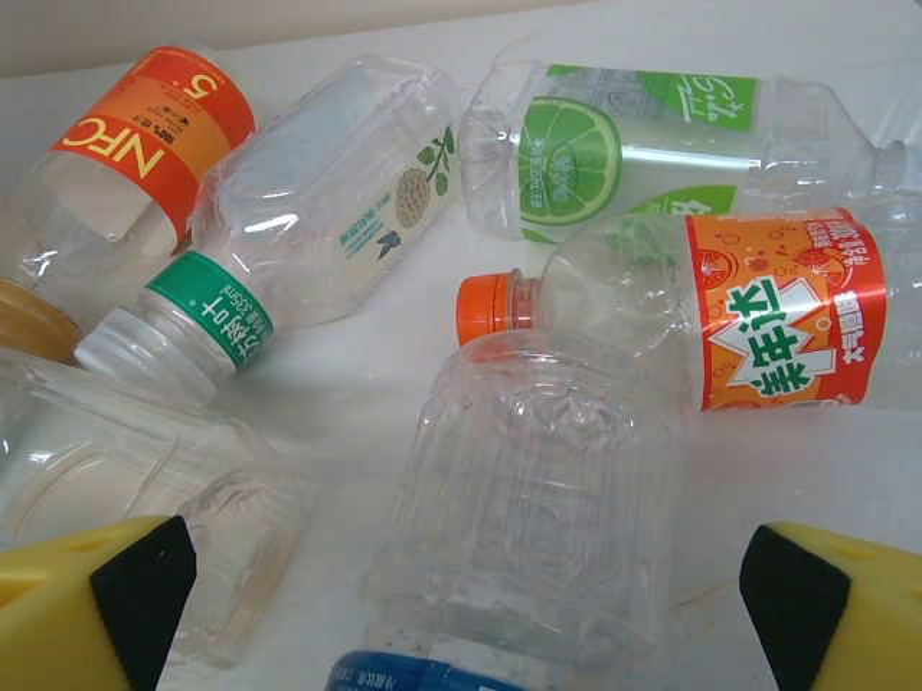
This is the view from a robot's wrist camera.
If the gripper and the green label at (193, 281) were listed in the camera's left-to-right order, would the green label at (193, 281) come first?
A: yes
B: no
A: yes
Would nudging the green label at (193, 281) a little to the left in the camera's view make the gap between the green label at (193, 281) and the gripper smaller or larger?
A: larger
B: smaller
A: larger
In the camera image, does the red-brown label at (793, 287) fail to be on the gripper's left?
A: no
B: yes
B: yes
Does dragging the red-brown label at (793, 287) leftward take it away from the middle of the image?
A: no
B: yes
A: no
